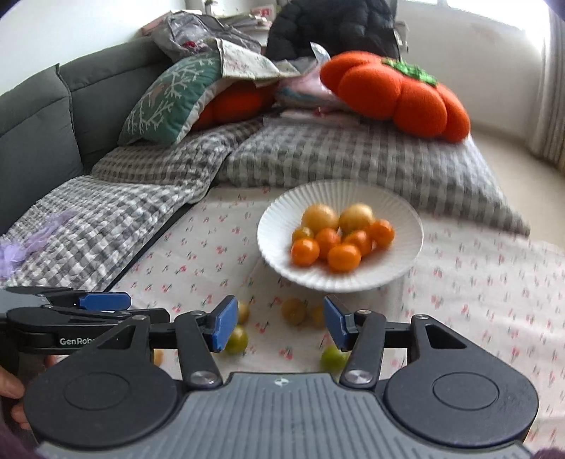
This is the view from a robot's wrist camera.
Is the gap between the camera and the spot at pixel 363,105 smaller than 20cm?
nope
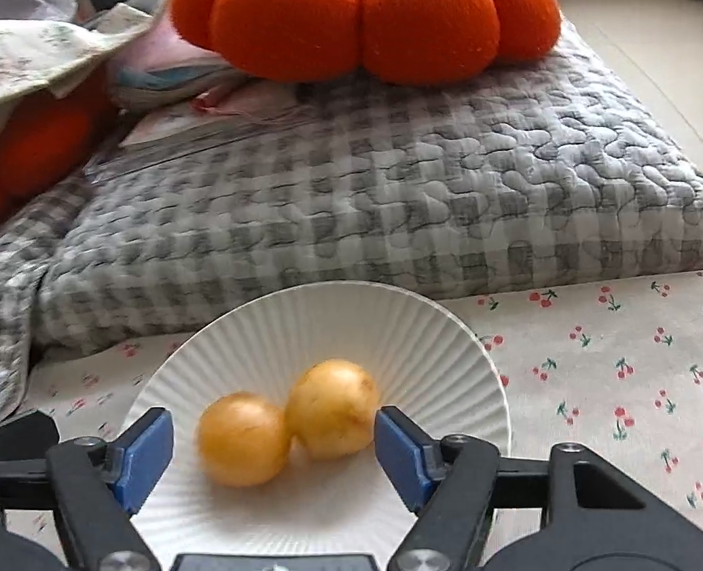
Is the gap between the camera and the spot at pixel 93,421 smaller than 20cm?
nope
